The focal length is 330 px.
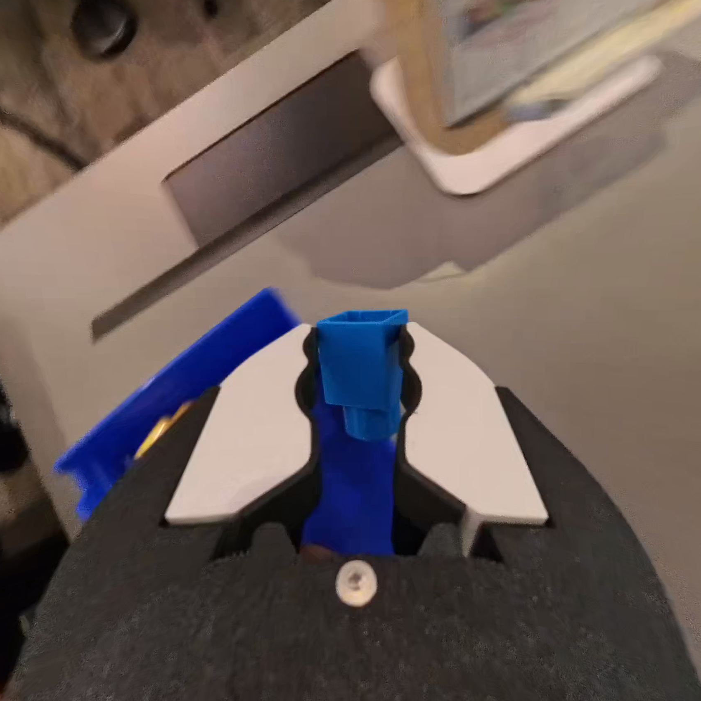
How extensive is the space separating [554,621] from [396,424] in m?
0.105

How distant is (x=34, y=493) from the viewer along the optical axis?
1215mm

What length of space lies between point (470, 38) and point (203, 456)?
0.221 metres

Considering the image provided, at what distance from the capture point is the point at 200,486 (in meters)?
0.068

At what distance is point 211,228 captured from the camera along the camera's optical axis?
363mm

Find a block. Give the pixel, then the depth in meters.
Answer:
(357, 367), 0.136 meters

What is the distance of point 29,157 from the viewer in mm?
1245

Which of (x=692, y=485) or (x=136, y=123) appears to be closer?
(x=692, y=485)

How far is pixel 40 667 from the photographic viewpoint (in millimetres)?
46

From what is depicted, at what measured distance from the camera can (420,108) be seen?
7.16 inches

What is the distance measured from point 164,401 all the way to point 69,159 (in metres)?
1.106

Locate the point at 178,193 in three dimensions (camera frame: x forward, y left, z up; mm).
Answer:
(371, 186, 171)

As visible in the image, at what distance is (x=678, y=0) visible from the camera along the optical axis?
18.0 centimetres

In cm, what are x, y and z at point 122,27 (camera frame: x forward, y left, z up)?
(119.8, 79.4, 112.9)

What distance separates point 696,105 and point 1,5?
2.253m

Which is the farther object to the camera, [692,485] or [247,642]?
[692,485]

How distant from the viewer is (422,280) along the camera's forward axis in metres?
0.326

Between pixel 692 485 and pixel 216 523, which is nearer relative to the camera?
pixel 216 523
